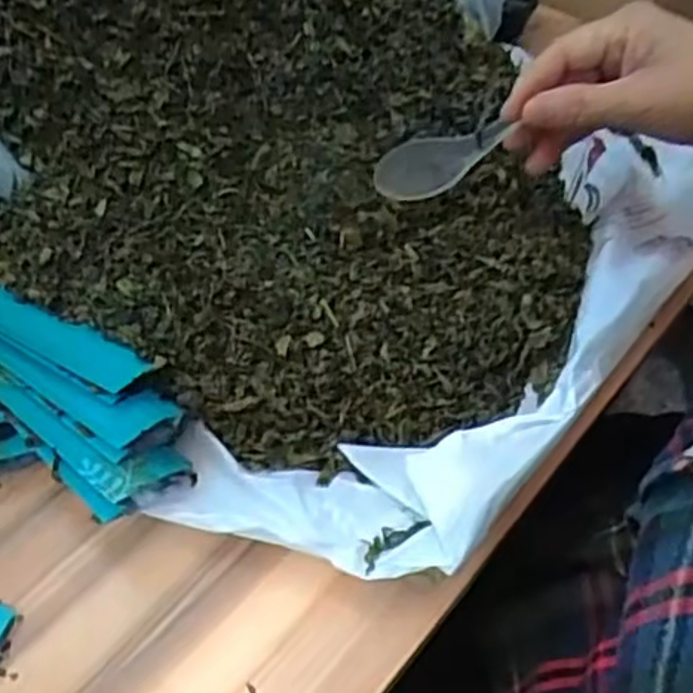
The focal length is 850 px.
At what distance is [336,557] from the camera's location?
0.372 m

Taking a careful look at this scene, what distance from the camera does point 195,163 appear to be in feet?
1.531

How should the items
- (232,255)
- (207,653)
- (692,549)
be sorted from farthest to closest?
(232,255), (207,653), (692,549)

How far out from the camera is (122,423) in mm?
386

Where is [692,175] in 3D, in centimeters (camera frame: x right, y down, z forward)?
(19.6, -9.7, 51.6)

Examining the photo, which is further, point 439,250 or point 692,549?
point 439,250

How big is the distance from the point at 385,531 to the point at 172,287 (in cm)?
16.7

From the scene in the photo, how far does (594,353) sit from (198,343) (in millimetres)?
190

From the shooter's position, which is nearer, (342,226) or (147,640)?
(147,640)

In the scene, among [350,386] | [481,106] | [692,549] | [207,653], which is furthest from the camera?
[481,106]

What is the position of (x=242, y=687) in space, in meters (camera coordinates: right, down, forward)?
(-0.045, 0.149, 0.360)

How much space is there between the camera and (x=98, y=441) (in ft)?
1.247

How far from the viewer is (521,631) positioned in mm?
448

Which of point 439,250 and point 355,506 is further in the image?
point 439,250

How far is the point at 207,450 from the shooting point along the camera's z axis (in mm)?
411

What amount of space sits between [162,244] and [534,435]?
0.699ft

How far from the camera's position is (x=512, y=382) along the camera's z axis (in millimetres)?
434

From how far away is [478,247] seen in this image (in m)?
0.473

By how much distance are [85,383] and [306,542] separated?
12.8cm

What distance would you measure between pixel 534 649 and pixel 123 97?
14.22 inches

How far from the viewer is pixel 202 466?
1.347ft

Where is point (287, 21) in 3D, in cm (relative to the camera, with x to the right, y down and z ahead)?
(-3.7, -19.4, 51.9)

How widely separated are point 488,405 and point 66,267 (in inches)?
8.94
